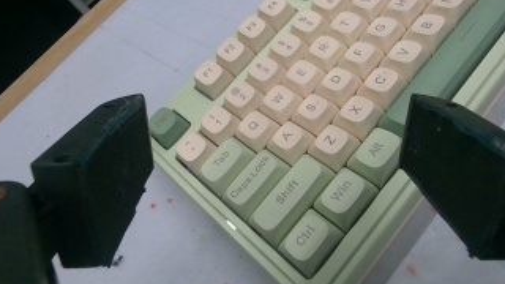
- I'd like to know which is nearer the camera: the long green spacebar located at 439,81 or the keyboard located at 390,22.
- The long green spacebar
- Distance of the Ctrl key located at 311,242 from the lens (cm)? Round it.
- Around 13 cm
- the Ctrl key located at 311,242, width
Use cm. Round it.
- Around 2 cm
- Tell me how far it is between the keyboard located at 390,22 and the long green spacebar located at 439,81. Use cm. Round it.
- Around 4 cm
